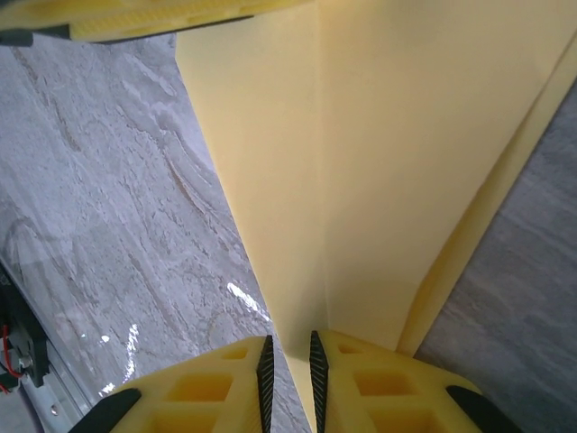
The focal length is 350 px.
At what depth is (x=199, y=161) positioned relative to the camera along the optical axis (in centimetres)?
11.2

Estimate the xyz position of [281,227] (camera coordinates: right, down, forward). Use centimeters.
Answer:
(-0.2, 0.3, 9.5)

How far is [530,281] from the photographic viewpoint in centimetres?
6.0

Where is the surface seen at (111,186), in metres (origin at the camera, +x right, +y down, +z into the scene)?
(-0.079, -0.014, 0.156)

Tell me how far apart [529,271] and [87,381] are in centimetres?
28.4

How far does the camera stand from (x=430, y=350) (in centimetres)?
7.5

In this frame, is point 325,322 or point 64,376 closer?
point 325,322

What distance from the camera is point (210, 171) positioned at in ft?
0.359

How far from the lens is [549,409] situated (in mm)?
63

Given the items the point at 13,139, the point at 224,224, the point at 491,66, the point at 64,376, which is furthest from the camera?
the point at 64,376

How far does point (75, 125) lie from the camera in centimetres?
16.8

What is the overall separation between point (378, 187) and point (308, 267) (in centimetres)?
2.9

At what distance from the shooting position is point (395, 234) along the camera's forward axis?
0.244ft

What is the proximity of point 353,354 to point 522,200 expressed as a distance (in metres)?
0.045

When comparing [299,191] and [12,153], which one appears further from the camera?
[12,153]

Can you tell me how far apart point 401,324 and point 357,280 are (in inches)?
0.53

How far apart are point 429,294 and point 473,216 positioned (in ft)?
0.062

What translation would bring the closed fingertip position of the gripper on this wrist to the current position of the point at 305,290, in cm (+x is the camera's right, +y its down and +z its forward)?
(0.3, -1.6, 0.1)

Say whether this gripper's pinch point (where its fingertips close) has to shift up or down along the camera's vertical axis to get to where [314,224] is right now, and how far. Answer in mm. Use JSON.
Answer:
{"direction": "up", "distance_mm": 34}

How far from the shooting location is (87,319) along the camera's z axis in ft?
0.709

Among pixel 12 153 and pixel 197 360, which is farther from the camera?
pixel 12 153

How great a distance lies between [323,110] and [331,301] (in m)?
0.047

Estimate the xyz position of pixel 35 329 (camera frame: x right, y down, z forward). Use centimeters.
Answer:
(-22.0, 9.8, 30.2)

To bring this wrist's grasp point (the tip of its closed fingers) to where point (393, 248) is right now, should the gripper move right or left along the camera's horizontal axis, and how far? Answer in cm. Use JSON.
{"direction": "right", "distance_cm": 2.1}

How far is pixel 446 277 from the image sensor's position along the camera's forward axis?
2.73 inches

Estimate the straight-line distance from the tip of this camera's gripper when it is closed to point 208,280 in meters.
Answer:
0.044

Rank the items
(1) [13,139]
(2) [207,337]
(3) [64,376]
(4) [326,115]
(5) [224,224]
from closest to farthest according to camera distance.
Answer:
(4) [326,115] → (5) [224,224] → (2) [207,337] → (1) [13,139] → (3) [64,376]
